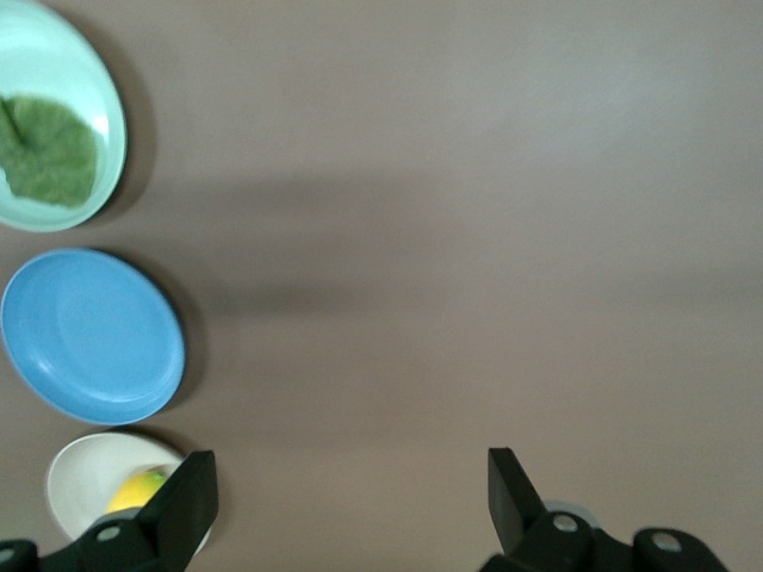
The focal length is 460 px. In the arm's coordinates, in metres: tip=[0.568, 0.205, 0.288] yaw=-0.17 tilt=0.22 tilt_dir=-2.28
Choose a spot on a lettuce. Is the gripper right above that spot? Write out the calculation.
Lettuce: pixel (47, 155)
Where the gripper would land: (404, 258)
Error right in the picture: about -0.338 m
Error up in the picture: about 0.099 m
Picture right, in the arm's axes = (cos(yaw), sin(yaw)) = (cos(-0.17), sin(-0.17)) = (0.986, -0.169)
Picture up, in the arm's axes = (-sin(yaw), cos(yaw)) = (0.169, 0.986)
Move = error right * picture right + error up * picture up = -0.338 * (0.986, -0.169) + 0.099 * (0.169, 0.986) = (-0.317, 0.155) m
Target = tip + move = (0.568, 0.205) + (-0.317, 0.155) = (0.251, 0.360) m
Length of the move = sqrt((-0.317)^2 + 0.155^2) = 0.353 m
Lined up (within 0.02 m)? 0.353 >= 0.02, so no
